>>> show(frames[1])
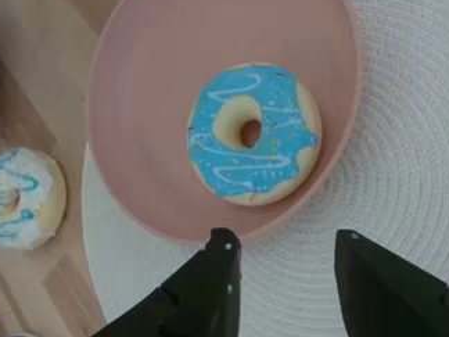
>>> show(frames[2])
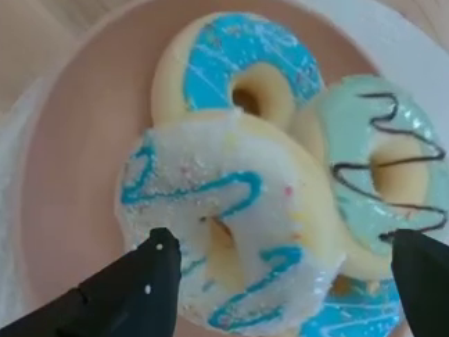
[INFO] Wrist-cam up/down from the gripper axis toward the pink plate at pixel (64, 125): up
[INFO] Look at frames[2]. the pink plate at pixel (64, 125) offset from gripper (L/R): 3.0 inches to the left
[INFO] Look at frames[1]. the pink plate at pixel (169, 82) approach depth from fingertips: 8.7 inches
